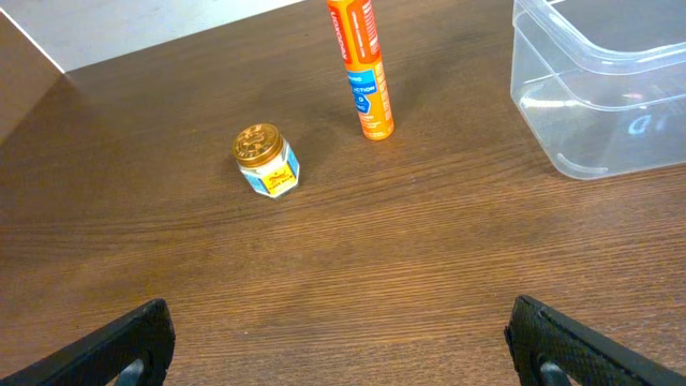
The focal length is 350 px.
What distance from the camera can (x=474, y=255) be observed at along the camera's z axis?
220 millimetres

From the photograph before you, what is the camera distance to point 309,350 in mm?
210

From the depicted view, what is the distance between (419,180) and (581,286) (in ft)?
0.402

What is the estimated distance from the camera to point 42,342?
0.264m

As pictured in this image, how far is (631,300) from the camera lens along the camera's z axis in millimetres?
183

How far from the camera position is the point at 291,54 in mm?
445

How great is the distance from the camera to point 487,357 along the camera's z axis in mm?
184

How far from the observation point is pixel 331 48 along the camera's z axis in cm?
42.8

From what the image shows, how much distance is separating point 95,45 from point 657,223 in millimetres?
782

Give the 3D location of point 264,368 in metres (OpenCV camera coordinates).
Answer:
(-0.049, 0.106, 0.210)

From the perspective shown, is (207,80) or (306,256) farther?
(207,80)

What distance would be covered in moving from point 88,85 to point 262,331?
56.2 centimetres

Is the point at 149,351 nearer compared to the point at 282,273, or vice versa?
the point at 149,351

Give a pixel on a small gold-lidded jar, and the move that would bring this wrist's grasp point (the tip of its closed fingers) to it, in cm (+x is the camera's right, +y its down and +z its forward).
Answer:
(264, 161), offset (-6.0, -5.8, 16.7)

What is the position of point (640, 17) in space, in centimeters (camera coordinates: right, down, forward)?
(25.5, -15.2, 29.7)

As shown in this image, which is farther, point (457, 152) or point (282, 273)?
point (457, 152)

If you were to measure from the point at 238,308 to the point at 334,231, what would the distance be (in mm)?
86

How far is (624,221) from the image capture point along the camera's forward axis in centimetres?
20.9

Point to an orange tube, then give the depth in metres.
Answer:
(359, 70), 0.254 metres
